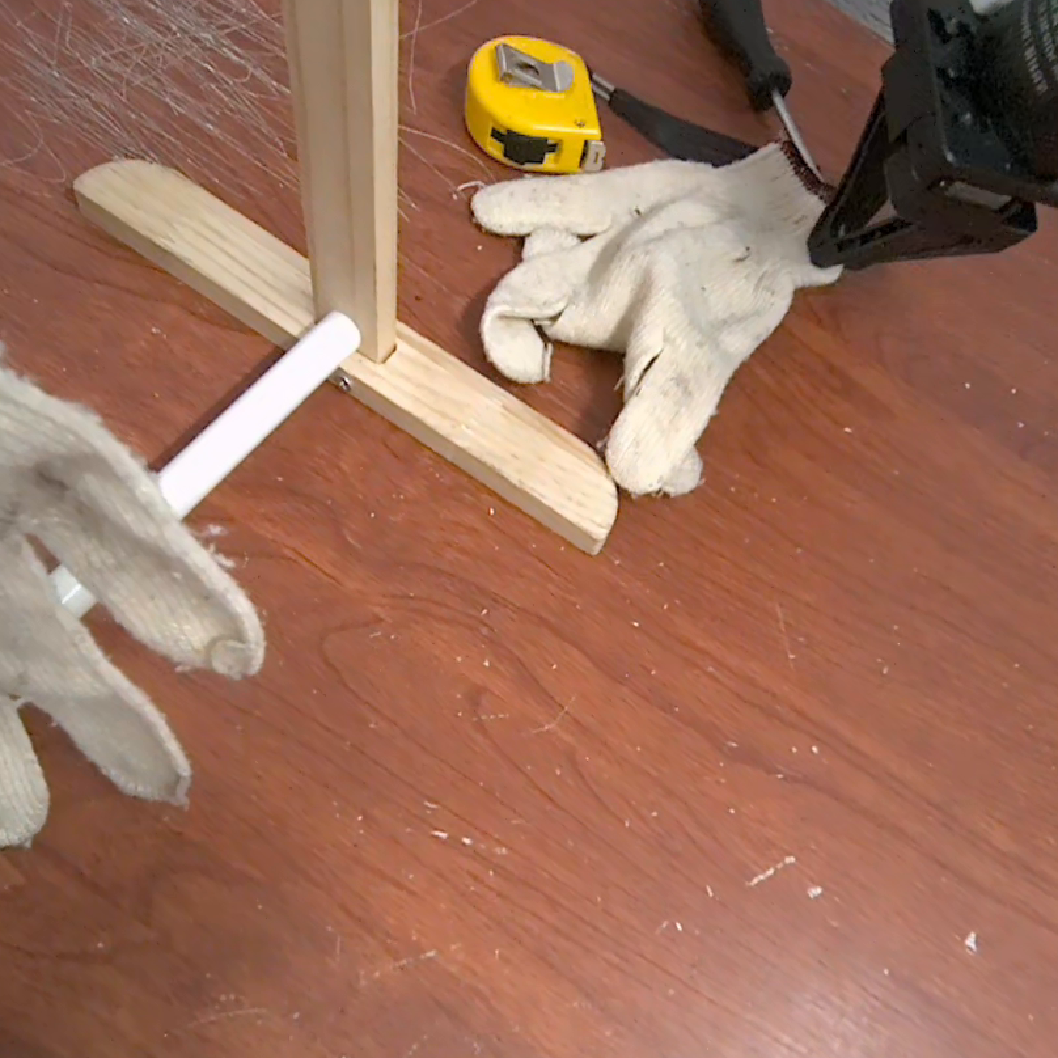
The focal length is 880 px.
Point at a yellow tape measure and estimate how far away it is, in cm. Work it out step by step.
Location: (527, 104)
Opposite edges: (534, 38), (534, 170)
Apparent span = 170 - 38 = 132 px
Real span: about 5.8 cm
Depth = focal length * real span / apparent span = 880 * 5.8 / 132 = 38.7 cm
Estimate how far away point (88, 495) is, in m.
0.145
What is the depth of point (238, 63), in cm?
37.4
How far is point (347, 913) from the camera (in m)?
0.254
